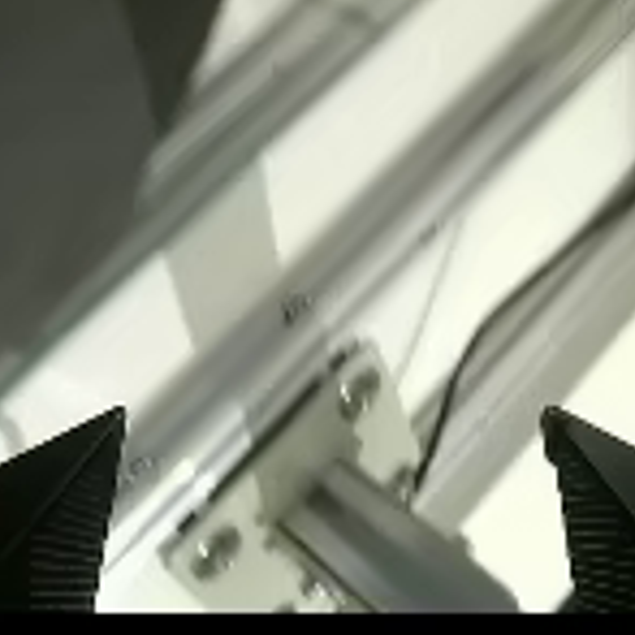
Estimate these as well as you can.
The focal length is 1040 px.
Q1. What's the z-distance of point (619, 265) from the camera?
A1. Approx. 0.43 meters.

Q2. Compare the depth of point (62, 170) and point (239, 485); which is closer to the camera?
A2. Point (62, 170).

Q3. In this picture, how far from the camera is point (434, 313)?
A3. Approx. 0.35 meters.

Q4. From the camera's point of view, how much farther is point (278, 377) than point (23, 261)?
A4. Approx. 0.08 meters.

